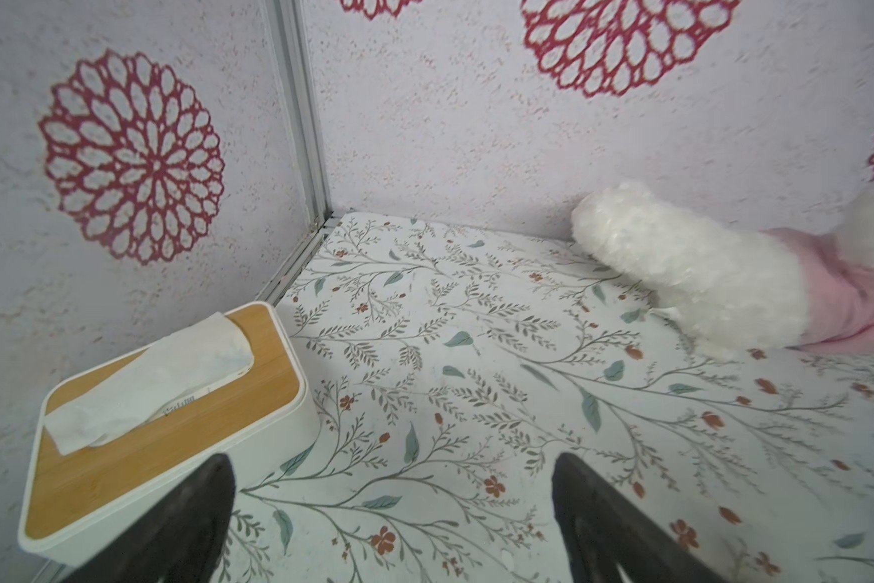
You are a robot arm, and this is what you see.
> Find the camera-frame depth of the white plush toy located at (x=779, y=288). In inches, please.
Approximately 10.4 inches.
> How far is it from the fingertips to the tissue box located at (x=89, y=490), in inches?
Approximately 8.8 inches.
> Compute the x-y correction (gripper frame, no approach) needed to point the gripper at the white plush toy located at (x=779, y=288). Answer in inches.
Right: 11.9 inches, down: 1.5 inches.
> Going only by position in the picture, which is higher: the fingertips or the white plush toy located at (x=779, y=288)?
The white plush toy located at (x=779, y=288).
